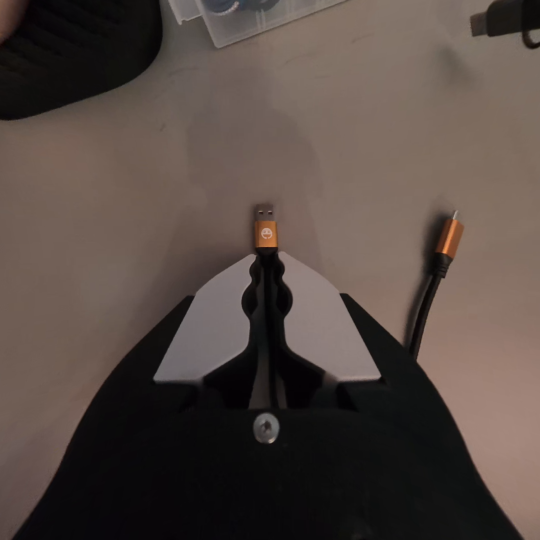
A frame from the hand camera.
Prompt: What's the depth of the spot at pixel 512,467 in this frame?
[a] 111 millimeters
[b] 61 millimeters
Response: a

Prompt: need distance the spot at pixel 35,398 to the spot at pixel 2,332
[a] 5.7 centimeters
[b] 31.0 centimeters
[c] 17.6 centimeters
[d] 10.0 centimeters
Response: a

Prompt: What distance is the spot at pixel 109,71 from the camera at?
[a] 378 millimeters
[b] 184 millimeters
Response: b

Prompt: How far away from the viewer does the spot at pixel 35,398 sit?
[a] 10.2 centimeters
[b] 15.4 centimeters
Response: b

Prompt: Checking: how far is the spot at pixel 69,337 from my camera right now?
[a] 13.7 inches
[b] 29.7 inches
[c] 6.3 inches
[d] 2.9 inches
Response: c

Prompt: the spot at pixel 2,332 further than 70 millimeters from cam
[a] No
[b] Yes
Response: b

